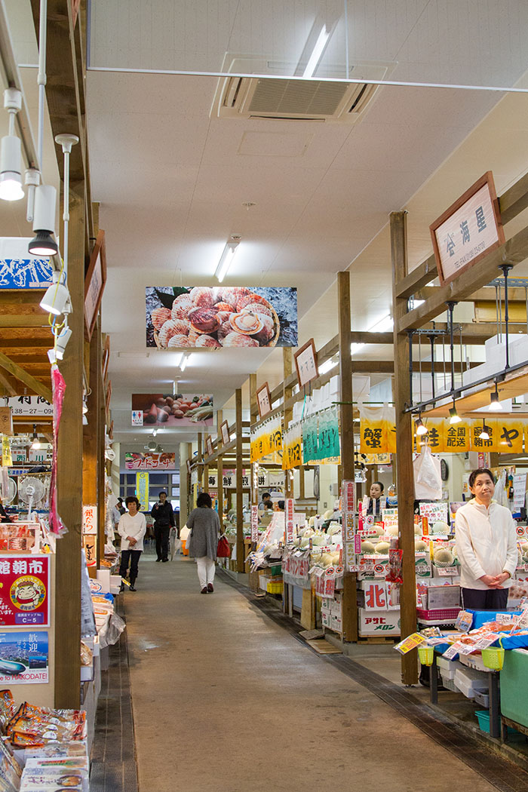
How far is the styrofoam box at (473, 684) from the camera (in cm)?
559.0
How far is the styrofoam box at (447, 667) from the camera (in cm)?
590.2
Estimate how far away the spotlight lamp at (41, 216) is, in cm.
266.6
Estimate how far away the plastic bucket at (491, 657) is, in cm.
517.6
